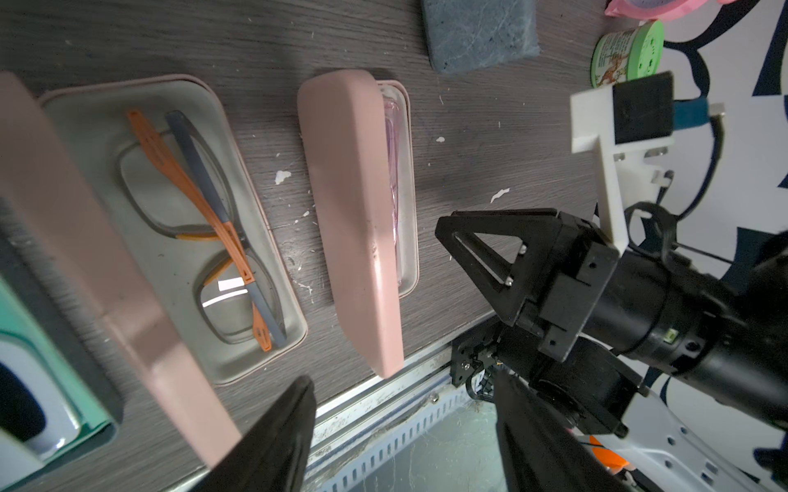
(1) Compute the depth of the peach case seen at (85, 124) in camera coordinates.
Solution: The peach case seen at (85, 124) sits about 12.3 centimeters away.
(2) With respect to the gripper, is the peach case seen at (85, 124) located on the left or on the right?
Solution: Confirmed: left.
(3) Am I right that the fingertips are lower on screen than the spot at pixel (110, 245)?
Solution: Yes.
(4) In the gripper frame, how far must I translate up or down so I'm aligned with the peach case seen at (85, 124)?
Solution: Should be 7.5 centimeters up.
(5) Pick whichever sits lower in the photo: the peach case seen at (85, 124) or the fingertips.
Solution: In the photo, the fingertips appear lower than the peach case seen at (85, 124).
